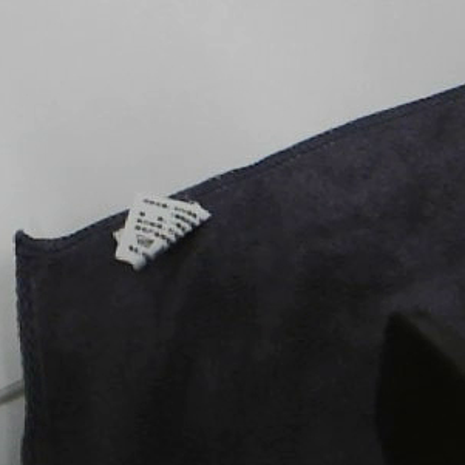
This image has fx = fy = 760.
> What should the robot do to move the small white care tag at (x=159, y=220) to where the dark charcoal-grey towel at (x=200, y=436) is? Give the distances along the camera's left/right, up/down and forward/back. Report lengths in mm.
10 mm right, then 50 mm down, then 35 mm back
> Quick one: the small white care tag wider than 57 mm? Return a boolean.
false
